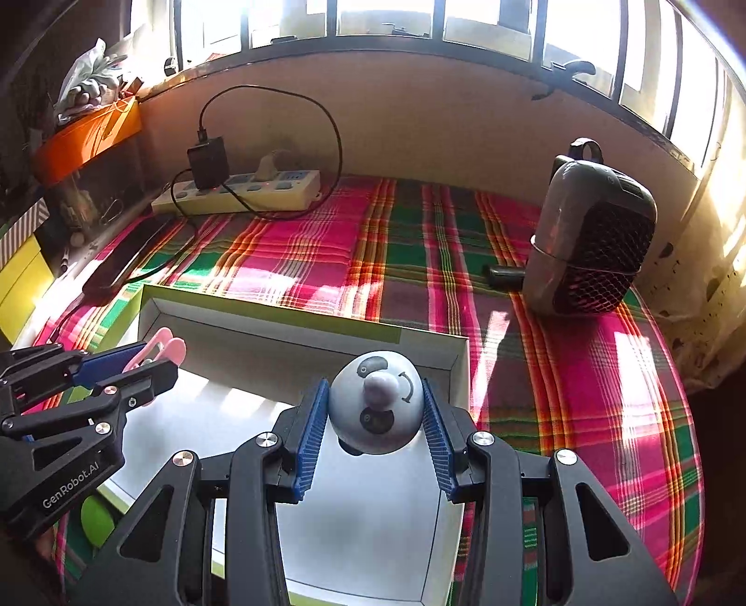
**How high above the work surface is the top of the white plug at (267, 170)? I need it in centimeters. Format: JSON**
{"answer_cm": 4.9}

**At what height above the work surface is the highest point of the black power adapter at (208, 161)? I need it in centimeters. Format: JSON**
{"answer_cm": 9.4}

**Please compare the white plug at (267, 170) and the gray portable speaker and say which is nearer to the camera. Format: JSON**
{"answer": "gray portable speaker"}

